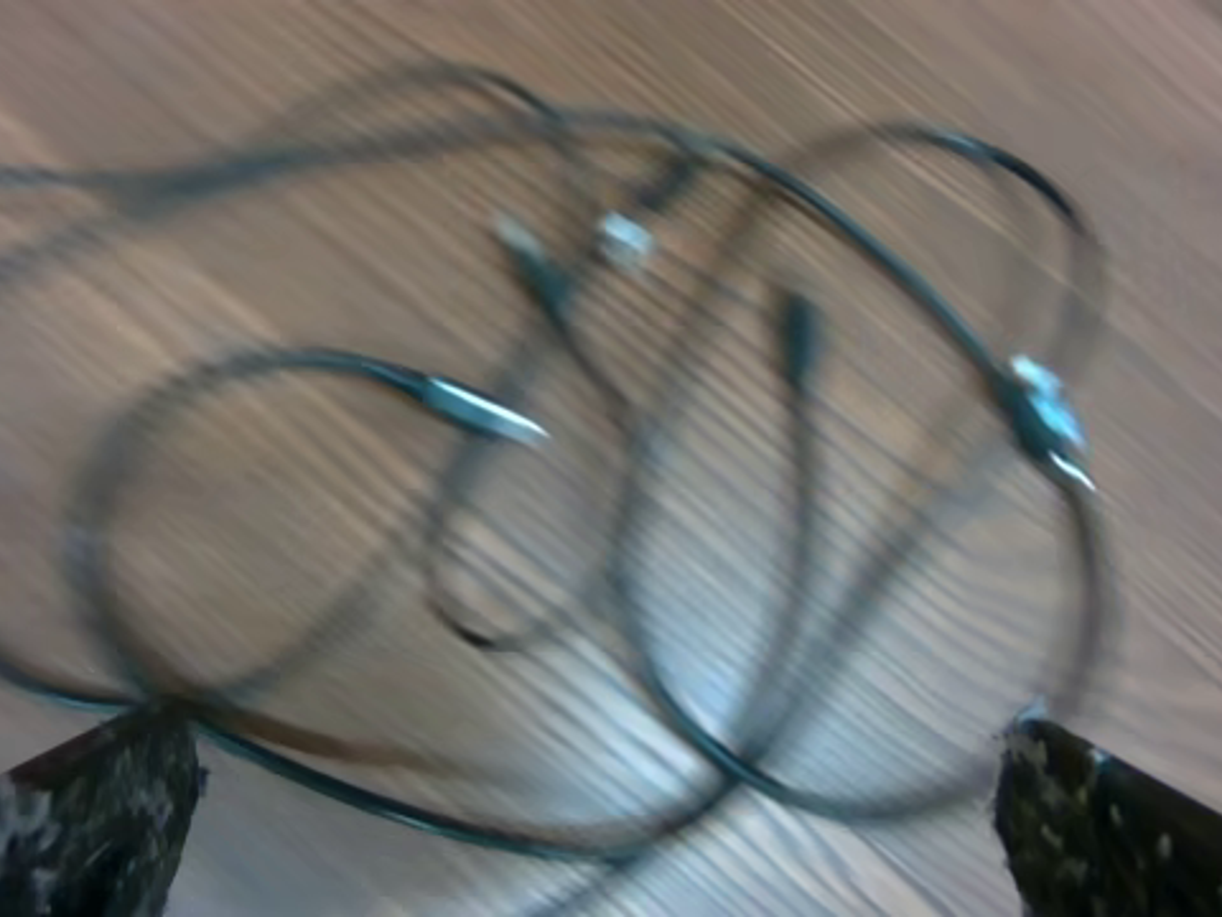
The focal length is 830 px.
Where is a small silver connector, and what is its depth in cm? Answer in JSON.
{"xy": [449, 398], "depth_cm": 25.3}
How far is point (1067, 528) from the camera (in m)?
0.289
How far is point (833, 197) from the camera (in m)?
0.299
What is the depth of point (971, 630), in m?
0.273
